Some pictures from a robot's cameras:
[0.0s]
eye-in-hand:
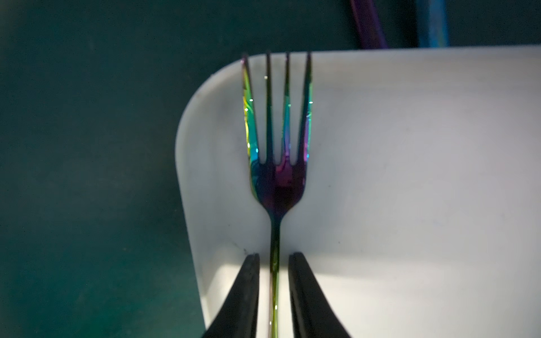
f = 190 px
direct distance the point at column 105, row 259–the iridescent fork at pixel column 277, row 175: 0.11 m
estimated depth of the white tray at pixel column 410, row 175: 0.08 m
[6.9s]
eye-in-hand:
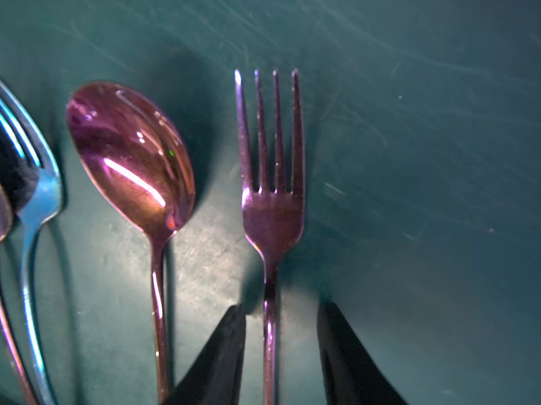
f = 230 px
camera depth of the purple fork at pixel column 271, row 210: 0.08 m
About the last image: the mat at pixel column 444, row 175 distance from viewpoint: 0.08 m
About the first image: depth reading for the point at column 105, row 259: 0.11 m
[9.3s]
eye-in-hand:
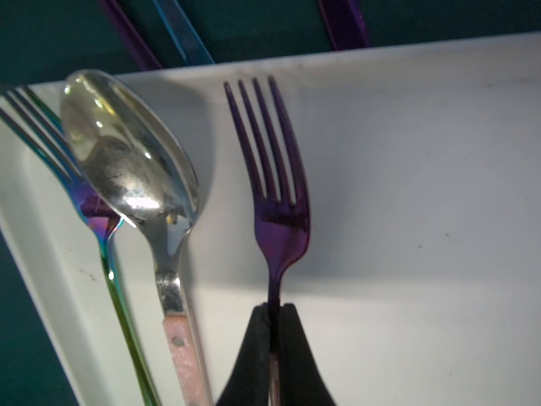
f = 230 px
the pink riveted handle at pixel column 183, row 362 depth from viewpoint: 0.12 m
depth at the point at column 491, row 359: 0.12 m
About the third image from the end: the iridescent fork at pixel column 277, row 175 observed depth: 0.08 m
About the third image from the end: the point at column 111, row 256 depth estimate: 0.11 m
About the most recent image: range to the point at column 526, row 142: 0.09 m
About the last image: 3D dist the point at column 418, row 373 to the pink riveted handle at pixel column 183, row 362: 0.12 m
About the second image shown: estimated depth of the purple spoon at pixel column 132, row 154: 0.07 m
